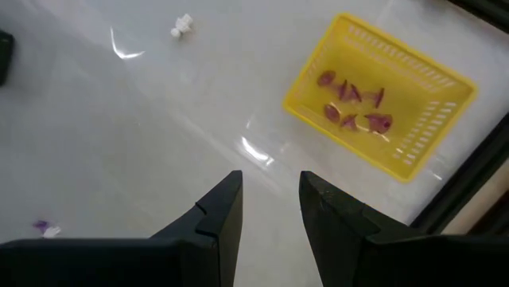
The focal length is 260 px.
Hand placement for shoving the white trinket at (182, 26) toward the gripper: left or right side of it, from the camera's view?
Answer: left
Moving the yellow tray at (445, 127) the greatest distance sideways to touch a side border, which border, right or left, would it touch?
Answer: left
